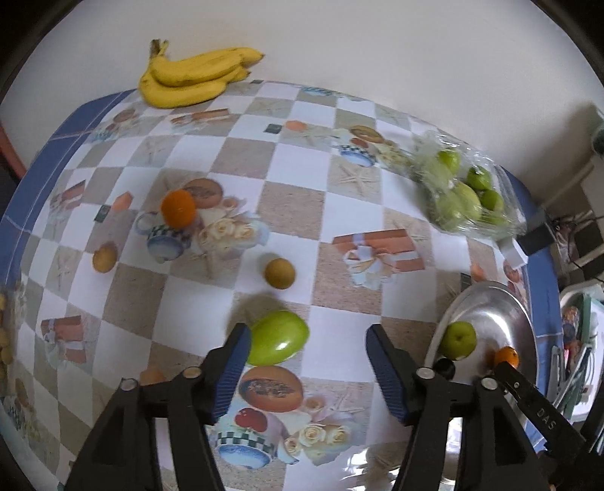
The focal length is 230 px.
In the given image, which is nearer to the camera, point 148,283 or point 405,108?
point 148,283

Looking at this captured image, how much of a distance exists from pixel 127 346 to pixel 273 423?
14.6 cm

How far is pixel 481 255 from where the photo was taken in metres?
0.252

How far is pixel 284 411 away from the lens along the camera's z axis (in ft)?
0.525

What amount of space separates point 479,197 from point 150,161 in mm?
480

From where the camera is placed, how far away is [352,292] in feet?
0.674

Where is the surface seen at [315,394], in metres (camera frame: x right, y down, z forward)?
(0.008, 0.106, 0.169)

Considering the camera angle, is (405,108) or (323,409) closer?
(323,409)

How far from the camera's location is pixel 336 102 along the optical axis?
311 mm

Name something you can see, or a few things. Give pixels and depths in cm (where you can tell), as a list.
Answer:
- loose green fruit (278, 342): 15.2 cm
- bowl (523, 325)

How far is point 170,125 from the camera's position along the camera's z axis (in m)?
0.250

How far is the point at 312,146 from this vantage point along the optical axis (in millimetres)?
262

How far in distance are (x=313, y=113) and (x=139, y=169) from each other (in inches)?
10.10

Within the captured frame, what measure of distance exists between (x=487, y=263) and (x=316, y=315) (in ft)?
0.830

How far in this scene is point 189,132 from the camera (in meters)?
0.247

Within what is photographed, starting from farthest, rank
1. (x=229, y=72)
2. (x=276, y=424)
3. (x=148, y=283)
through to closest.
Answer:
(x=229, y=72), (x=148, y=283), (x=276, y=424)

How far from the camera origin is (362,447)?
155 mm

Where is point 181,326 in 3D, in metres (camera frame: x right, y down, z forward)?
(-0.106, 0.051, 0.172)
